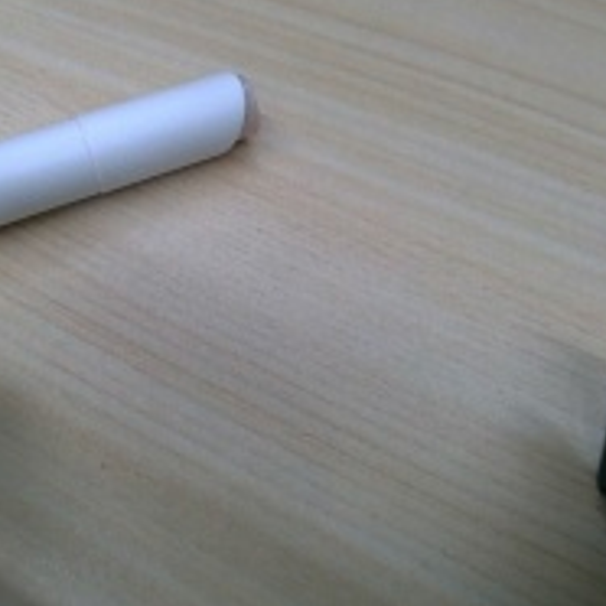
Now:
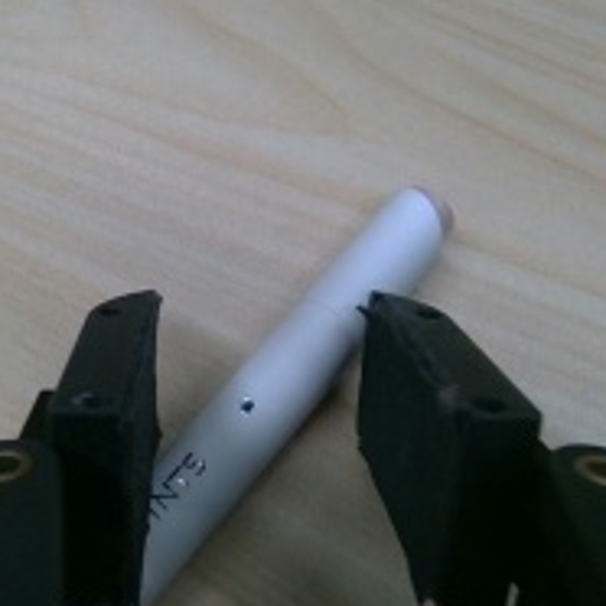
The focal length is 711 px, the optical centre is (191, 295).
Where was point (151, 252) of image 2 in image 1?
out of view
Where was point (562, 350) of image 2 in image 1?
[327, 65]
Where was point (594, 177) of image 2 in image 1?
out of view
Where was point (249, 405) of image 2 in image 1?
moved
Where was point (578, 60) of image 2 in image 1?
out of view
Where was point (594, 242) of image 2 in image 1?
out of view
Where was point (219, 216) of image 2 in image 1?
out of view
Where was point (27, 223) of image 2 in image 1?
out of view
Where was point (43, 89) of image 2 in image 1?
out of view
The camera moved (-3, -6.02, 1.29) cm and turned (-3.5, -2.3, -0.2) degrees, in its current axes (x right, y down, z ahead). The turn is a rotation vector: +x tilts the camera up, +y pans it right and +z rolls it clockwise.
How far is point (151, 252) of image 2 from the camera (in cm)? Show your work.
Same point in image 1: out of view, so can't triangulate
Estimated depth ≈ 12.6 cm
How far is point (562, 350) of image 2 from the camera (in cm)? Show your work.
Same point in image 1: (327, 65)
Lens distortion: small
Without the rotation = (327, 65) rotated by (3.5, 2.3, 0.2) degrees = (361, 14)
Shift in y = 14 - 350 = -336 px
Pixels from centre = 14 - 295 = -281 px
Depth = (focal length × move down - pixels from centre × move ahead) / shift = (711 × (-6.02) - (-281) × 1.29) / (-336) = (-4280.22 - (-362.49)) / (-336) = -3917.73 / (-336) = 11.7 cm
